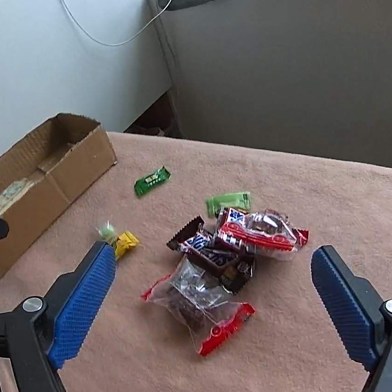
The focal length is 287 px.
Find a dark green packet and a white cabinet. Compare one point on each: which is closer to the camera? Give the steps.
Dark green packet: at (153, 180), depth ~ 34.0 cm
White cabinet: at (23, 31), depth ~ 42.1 cm
Depths: 34.0 < 42.1
Closer to the camera: dark green packet
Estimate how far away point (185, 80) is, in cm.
85.5
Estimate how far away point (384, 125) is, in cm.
65.1
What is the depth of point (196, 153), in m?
0.370
